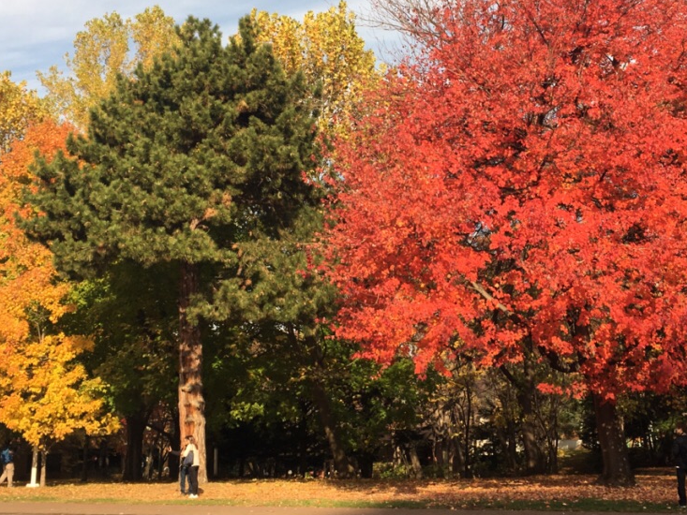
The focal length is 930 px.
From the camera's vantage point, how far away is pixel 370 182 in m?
21.1

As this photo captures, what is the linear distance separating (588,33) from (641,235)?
5192 mm

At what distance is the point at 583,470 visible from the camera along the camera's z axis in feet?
121

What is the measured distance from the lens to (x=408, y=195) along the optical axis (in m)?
19.7

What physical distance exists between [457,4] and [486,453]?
2278 cm

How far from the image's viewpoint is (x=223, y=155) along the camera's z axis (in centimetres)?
2775

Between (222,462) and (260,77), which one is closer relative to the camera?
(260,77)

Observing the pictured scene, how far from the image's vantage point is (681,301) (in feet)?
60.6

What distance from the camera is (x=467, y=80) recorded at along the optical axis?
857 inches

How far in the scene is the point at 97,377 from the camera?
110 feet

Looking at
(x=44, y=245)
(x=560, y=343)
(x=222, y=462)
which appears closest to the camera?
(x=560, y=343)

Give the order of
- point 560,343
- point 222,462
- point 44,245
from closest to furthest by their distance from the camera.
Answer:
point 560,343 → point 44,245 → point 222,462

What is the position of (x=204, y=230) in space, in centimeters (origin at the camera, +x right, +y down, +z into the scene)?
(-399, -79, 2737)

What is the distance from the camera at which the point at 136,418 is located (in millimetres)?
39141

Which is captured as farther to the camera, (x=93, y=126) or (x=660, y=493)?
(x=93, y=126)

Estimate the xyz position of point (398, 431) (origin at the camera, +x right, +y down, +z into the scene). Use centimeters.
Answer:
(240, 742, 4032)

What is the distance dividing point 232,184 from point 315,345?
30.4ft

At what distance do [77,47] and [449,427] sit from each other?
2613cm

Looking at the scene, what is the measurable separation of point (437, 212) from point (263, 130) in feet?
33.1

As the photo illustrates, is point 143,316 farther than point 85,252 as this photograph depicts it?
Yes

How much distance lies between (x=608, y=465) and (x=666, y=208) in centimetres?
801

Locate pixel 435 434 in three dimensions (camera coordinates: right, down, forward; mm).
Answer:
(3941, 7510, 40060)

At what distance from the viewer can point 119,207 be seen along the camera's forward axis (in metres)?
27.9
